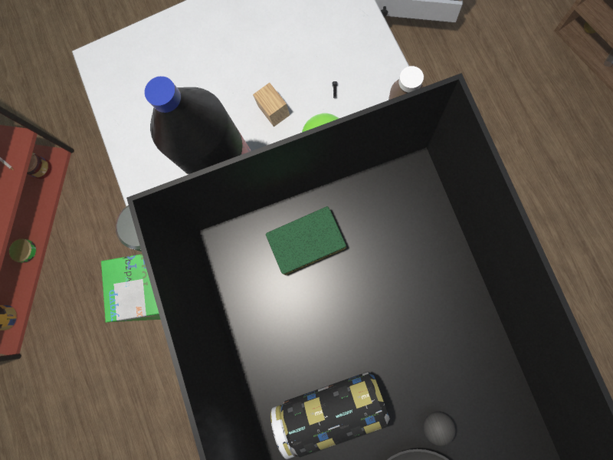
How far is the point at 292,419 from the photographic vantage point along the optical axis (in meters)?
0.60

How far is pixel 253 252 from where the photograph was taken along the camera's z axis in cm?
71.6

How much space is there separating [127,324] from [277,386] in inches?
44.20

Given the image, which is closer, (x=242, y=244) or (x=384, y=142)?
(x=384, y=142)

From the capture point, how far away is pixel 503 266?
0.58 meters

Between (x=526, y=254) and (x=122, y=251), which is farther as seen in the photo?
(x=122, y=251)

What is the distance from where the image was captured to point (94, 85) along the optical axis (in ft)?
2.61

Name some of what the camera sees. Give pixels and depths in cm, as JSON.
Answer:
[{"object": "jar", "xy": [329, 416], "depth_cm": 59.5}, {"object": "ball", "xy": [439, 428], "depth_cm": 61.0}, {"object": "block", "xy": [271, 104], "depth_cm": 71.2}, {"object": "bottle", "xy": [191, 126], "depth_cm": 47.5}]

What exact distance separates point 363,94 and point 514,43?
122.9cm

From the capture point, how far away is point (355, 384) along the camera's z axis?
2.011ft

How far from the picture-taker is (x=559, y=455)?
24.58 inches

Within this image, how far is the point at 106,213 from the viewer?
5.596ft

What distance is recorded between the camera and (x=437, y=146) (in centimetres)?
66.1

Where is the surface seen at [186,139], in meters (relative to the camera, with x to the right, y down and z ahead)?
(-0.126, -0.096, 0.483)

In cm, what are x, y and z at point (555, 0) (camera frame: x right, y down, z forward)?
(91.4, -84.4, 168.6)

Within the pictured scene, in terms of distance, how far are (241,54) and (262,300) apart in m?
0.42

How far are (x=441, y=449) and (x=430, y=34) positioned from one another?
4.950 feet

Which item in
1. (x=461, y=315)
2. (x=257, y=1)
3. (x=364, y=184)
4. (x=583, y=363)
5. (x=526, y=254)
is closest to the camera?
(x=583, y=363)
